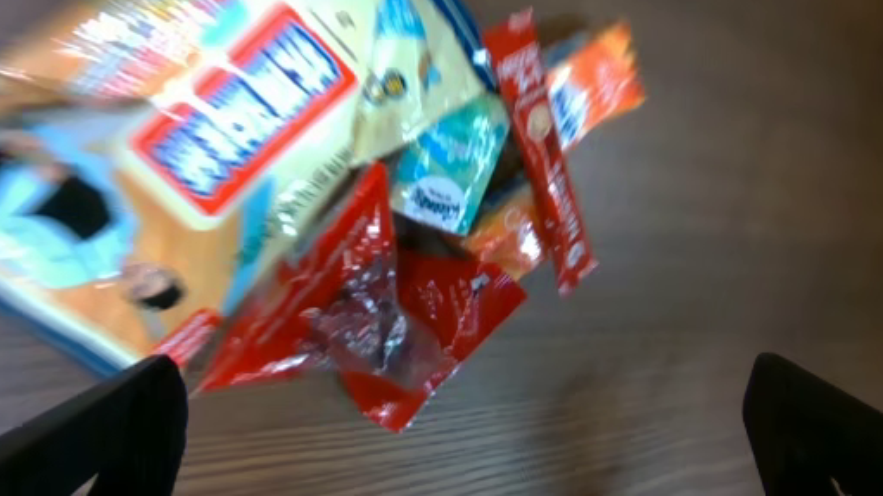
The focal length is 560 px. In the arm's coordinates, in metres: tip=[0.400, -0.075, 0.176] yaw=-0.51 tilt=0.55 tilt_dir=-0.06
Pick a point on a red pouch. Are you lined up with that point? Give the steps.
Red pouch: at (508, 40)
Going straight down, the gripper lands at: (276, 188)
Gap right in the image ≈ 0.113 m
Gap up in the image ≈ 0.062 m
Image right, in the arm's axes = (cos(yaw), sin(yaw)) = (cos(-0.51), sin(-0.51)) = (0.873, -0.488)
Image up, in the arm's axes = (-sin(yaw), cos(yaw)) = (0.488, 0.873)
Move = gap right * image right + gap up * image up = 0.113 * (0.873, -0.488) + 0.062 * (0.488, 0.873) = (0.129, -0.001) m
Goal = tip + move = (0.400, -0.075) + (0.129, -0.001) = (0.529, -0.076) m
Length of the move = sqrt(0.129^2 + (-0.001)^2) = 0.129 m
Lined up (within 0.02 m)? 0.129 >= 0.02, so no
